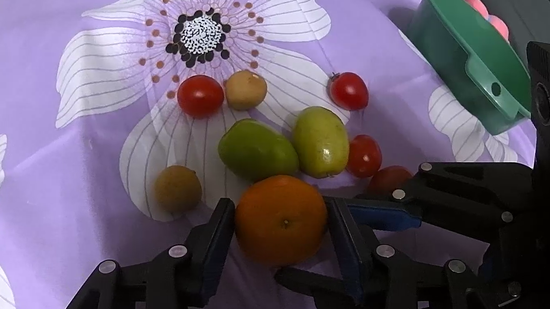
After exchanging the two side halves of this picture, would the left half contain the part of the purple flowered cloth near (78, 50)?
no
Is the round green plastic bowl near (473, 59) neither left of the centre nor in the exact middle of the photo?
yes
